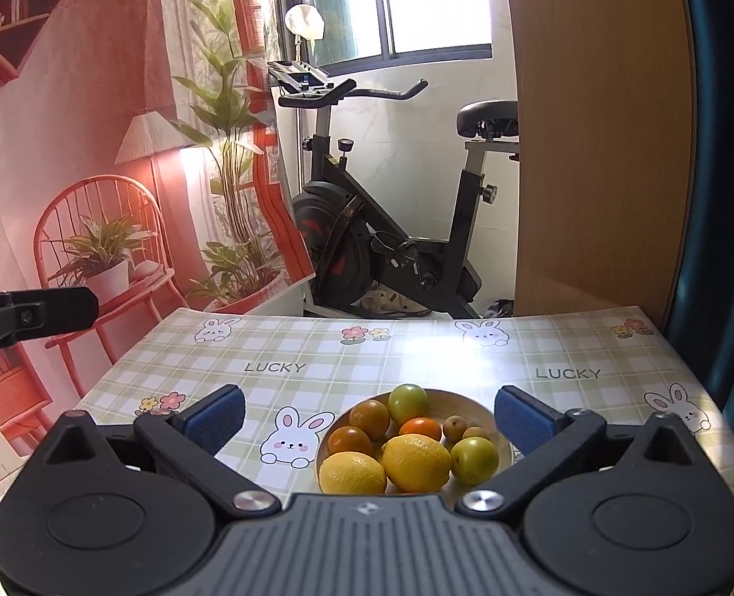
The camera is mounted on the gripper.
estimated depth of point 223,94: 102.9 cm
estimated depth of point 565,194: 58.1 cm
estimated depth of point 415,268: 114.9 cm
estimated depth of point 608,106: 46.6 cm
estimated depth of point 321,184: 132.2 cm
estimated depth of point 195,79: 93.9 cm
